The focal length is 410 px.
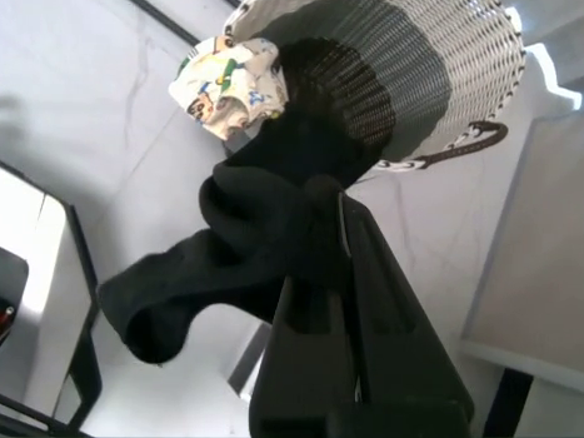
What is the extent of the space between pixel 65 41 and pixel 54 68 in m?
0.059

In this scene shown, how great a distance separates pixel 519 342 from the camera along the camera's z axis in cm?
101.9

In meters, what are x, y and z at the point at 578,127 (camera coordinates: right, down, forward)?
(0.882, -0.284, 1.215)

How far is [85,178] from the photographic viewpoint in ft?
2.655

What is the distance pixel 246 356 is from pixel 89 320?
1.279 ft

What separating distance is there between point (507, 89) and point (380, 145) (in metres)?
0.301

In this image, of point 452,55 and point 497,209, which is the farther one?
point 497,209

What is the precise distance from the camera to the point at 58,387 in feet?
1.885

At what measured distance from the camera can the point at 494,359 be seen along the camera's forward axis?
3.436 feet

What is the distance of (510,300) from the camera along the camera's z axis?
1097mm

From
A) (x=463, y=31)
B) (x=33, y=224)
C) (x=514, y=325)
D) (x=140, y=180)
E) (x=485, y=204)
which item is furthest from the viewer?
(x=485, y=204)

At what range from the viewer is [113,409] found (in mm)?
816

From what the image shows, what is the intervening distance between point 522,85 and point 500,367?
894 millimetres

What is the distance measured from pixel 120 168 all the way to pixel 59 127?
134 millimetres

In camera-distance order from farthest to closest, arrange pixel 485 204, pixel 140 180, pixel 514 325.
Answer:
pixel 485 204, pixel 514 325, pixel 140 180

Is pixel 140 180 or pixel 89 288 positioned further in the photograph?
pixel 140 180

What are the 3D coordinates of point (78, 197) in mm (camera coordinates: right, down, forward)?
(-423, -44, 803)

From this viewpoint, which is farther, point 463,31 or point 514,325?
point 514,325

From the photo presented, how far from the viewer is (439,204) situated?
1.152 m

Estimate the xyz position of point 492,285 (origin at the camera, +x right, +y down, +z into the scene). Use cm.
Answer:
(58.4, 19.5, 116.4)

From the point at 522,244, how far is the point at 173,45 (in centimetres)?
106.9

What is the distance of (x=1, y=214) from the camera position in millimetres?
539

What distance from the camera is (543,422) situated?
1024 mm
